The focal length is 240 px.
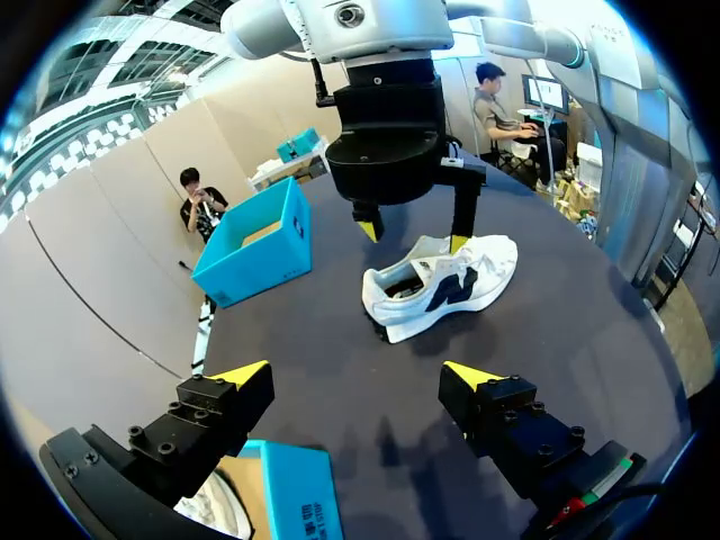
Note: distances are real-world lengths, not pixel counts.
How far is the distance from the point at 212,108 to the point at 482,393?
305.0 centimetres

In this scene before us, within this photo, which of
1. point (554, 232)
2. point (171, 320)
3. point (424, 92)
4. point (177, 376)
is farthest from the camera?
point (171, 320)

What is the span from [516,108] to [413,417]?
2.971 meters

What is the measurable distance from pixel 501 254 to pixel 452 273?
0.105 m

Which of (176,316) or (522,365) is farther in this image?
(176,316)

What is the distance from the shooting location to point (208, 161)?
203.8 centimetres

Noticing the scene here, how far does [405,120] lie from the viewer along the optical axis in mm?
125

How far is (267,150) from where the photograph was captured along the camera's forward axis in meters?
2.199

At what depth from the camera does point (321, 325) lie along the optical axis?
0.454 m

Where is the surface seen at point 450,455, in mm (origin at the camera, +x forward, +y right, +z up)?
(227, 120, -233)

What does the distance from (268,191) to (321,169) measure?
1.337 m

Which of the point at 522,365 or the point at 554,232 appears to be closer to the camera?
the point at 522,365

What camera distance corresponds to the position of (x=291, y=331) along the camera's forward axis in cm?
46.9

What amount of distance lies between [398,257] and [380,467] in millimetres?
404

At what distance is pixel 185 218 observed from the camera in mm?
1820

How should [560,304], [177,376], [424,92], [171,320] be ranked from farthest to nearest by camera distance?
[171,320] > [177,376] > [560,304] > [424,92]

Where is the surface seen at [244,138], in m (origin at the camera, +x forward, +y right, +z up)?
(2.085, -1.242, 1.501)

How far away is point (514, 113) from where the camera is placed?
1711 millimetres

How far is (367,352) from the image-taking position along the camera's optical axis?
38.1cm

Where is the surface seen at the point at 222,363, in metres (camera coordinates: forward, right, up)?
(0.467, -0.319, -0.207)

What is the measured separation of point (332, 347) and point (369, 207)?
0.266m

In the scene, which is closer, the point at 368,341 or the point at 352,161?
the point at 352,161

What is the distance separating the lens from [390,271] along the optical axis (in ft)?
1.213
